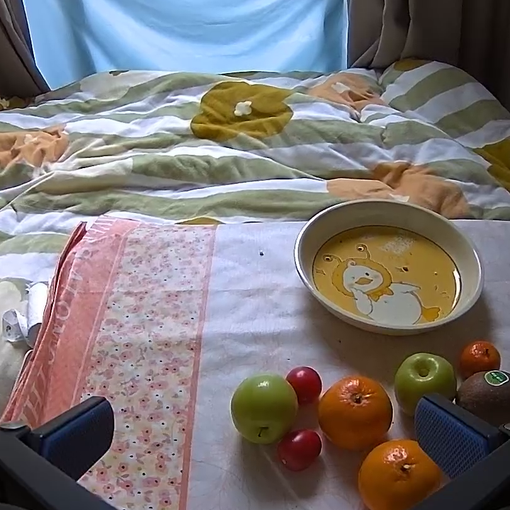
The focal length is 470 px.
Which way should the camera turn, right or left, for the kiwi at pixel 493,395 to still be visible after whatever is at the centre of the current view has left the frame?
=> right
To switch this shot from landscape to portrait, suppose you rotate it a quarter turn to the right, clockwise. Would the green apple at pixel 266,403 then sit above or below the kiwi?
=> above
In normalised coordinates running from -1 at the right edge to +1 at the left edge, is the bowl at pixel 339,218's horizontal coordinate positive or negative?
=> negative
